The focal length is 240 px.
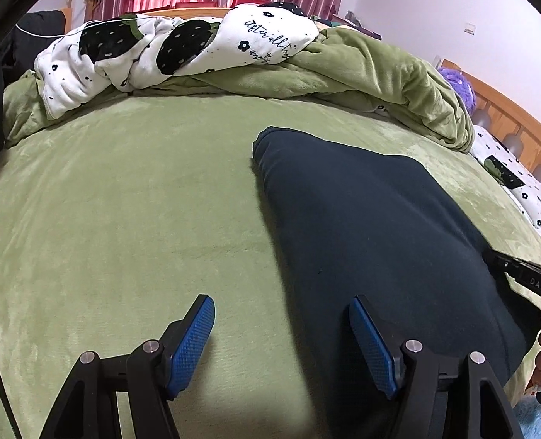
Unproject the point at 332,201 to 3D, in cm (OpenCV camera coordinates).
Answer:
(4.7, -1.4, 17.9)

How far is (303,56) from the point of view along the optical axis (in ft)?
1.599

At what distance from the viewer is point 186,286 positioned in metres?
0.170

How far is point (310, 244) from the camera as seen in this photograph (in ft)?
0.533

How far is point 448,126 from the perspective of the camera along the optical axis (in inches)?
24.02

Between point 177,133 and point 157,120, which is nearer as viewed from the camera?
point 177,133

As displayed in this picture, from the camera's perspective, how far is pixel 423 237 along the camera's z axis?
0.160 meters

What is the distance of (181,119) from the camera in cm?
38.6

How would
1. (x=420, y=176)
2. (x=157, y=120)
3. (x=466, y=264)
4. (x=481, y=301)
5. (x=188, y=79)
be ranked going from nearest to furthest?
1. (x=481, y=301)
2. (x=466, y=264)
3. (x=420, y=176)
4. (x=157, y=120)
5. (x=188, y=79)

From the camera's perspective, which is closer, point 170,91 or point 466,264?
point 466,264

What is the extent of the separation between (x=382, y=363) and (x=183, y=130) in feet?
1.291

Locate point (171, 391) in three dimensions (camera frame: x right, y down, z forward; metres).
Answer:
(-0.033, 0.054, 0.056)

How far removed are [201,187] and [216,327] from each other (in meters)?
0.157

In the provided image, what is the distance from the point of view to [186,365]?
7.3 cm

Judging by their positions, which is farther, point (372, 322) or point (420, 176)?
point (420, 176)

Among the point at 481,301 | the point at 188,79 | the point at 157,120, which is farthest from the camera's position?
the point at 188,79

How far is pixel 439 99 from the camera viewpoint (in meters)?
0.538

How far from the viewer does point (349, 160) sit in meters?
0.233

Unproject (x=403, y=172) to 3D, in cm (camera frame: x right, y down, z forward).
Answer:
(14.4, -5.4, 22.8)

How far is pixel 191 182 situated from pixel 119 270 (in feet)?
0.423

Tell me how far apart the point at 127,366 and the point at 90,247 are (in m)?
0.171

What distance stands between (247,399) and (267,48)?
59.6cm

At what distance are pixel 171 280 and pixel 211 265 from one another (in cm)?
3.5
